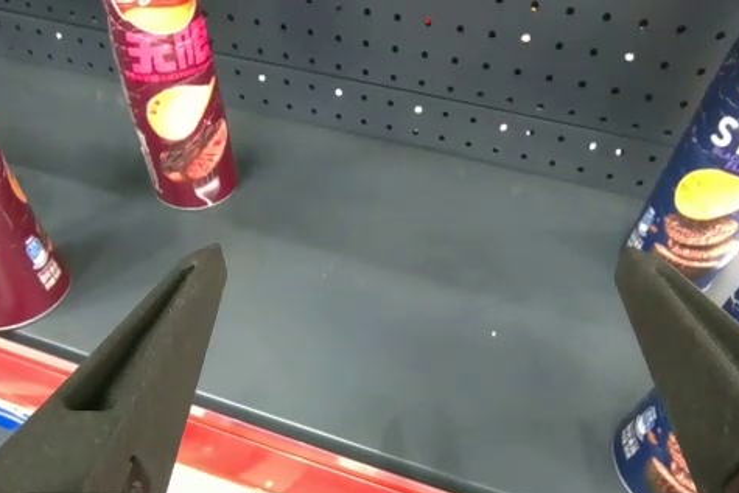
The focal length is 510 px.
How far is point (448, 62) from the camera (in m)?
0.41
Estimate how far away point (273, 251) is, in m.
0.37
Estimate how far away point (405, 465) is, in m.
0.26
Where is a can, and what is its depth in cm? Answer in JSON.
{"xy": [157, 28], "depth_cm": 29.1}
